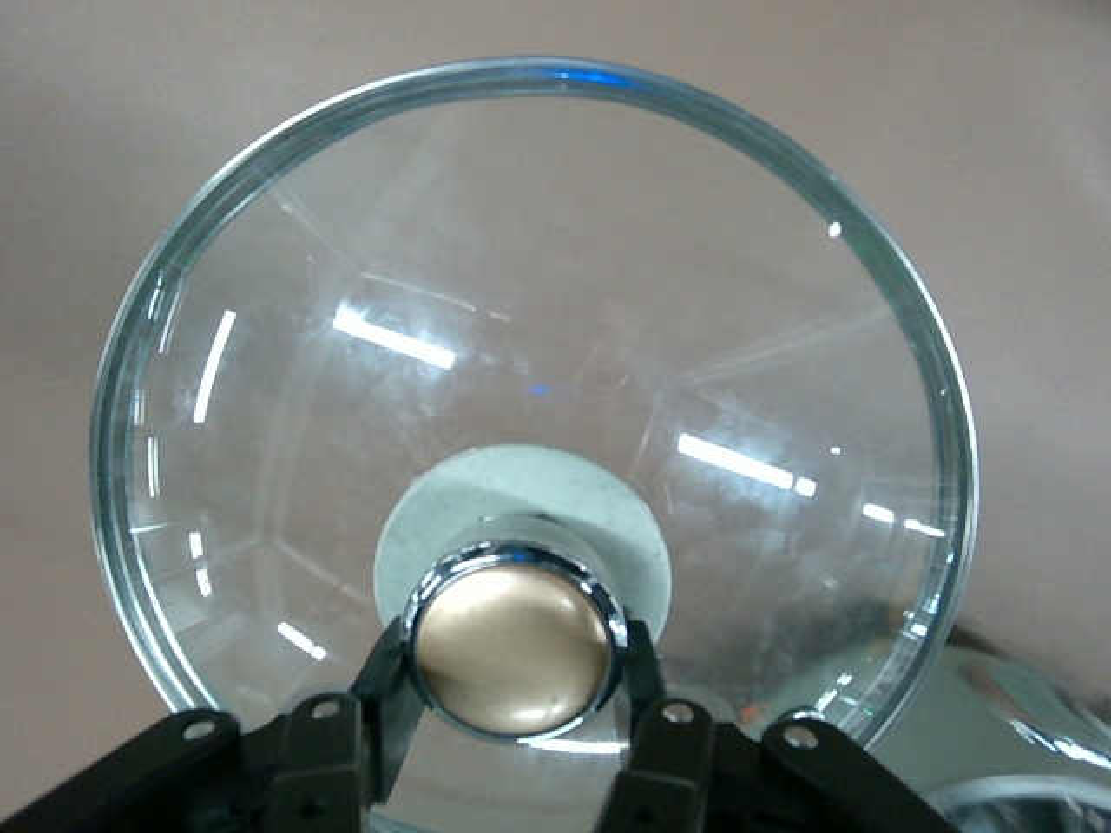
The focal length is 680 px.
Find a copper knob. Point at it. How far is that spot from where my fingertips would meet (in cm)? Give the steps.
Where the fingertips would meet: pixel (518, 678), depth ≈ 16.4 cm
Copper knob: pixel (511, 646), depth ≈ 13.1 cm
Ahead = object depth - fingertip depth = 13.1 - 16.4 = -3.3 cm
Right of the fingertips ≈ 0.1 cm
Down from the fingertips ≈ -1.9 cm
Total distance = √(ahead² + right² + down²) = √((-3.3)² + 0.1² + (-1.9)²) = 3.8 cm
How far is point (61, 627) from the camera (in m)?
0.438
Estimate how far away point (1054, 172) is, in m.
0.377
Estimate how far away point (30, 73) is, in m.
0.372
